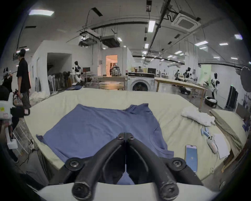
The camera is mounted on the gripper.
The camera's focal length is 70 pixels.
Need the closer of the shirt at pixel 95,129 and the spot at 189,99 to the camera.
shirt at pixel 95,129

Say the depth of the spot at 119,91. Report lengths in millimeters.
1089

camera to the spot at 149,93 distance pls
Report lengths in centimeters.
101.8

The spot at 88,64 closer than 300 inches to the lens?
yep

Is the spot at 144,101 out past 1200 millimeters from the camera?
nope

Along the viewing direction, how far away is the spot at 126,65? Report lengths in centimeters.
620.3

